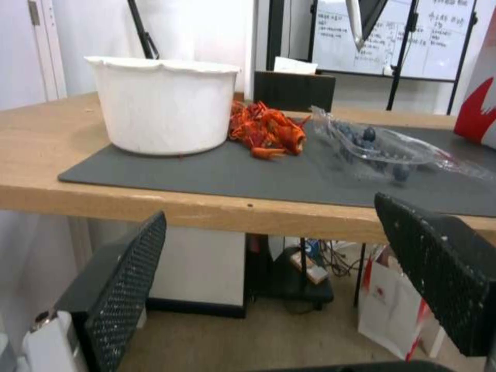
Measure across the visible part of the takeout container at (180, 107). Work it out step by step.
Actual size ≈ 17.7 cm
Endpoints: (101, 104), (230, 110)
Size in the image = √((230 - 101)² + (110 - 104)²) = 129 px
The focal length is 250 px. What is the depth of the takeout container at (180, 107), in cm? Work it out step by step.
Distance = focal length · actual size / size in the image = 250 · 17.7 / 129 = 34.3 cm
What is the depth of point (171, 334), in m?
1.086
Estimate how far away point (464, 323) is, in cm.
7.1
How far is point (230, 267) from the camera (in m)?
1.089
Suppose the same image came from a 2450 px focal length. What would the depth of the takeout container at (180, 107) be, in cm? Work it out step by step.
Distance = focal length · actual size / size in the image = 2450 · 17.7 / 129 = 336.2 cm
